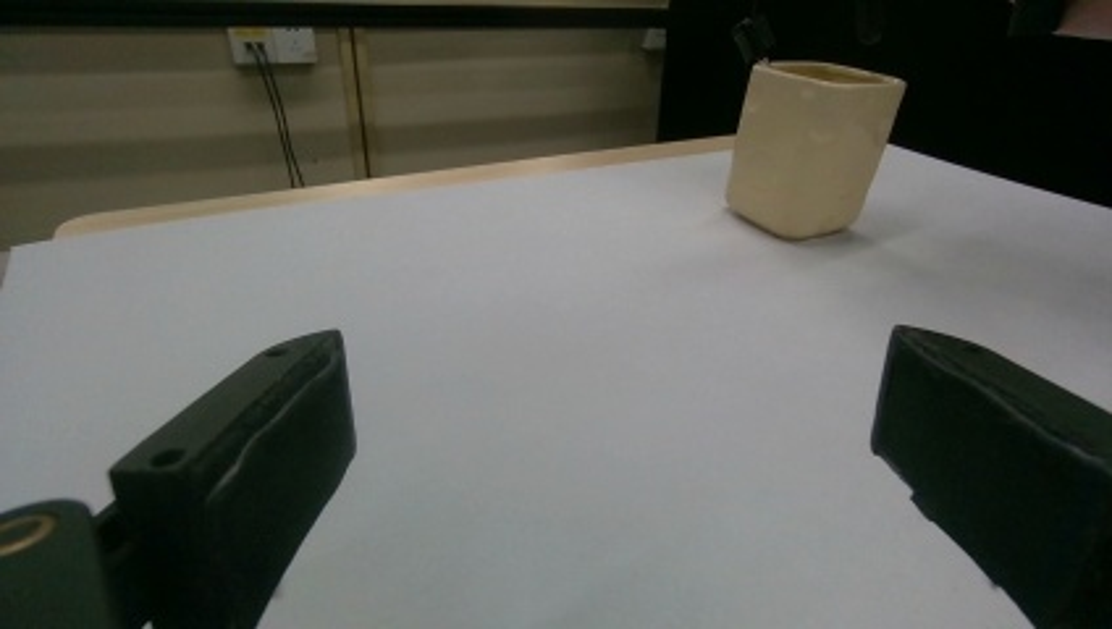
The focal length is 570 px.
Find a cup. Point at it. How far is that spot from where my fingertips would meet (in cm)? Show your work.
Where the fingertips would meet: at (605, 352), depth ~ 11.4 cm
Cup: at (814, 148), depth ~ 37.0 cm
Forward = object depth - fingertip depth = 37.0 - 11.4 = 25.6 cm
Right of the fingertips ~ 15.9 cm
Down from the fingertips ~ -11.7 cm
Distance = sqrt(forward**2 + right**2 + down**2) = sqrt(25.6**2 + 15.9**2 + (-11.7)**2) = 32.3 cm
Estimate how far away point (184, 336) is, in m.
0.276
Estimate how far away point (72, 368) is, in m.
0.252
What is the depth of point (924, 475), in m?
0.084
